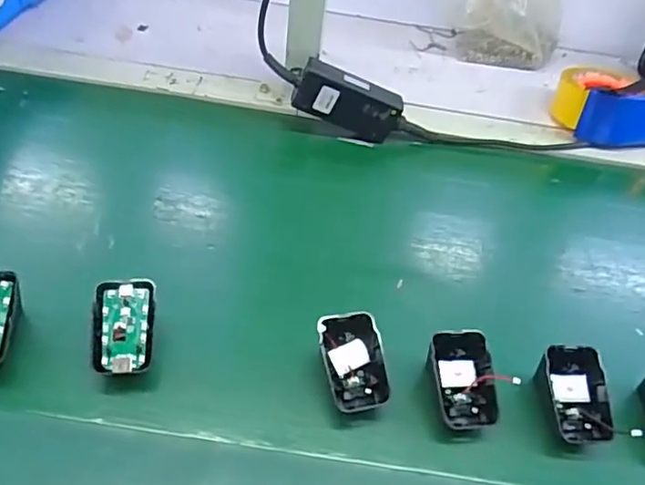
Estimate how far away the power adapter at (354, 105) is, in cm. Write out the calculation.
Edge pixels: (299, 82), (397, 125)
Physical size ≈ 11.8 cm
Size in pixels = √((397 - 299)² + (125 - 82)²) = 107 px
Focal length ≈ 570 px
Depth = focal length × physical size / size in pixels = 570 × 11.8 / 107 = 62.9 cm
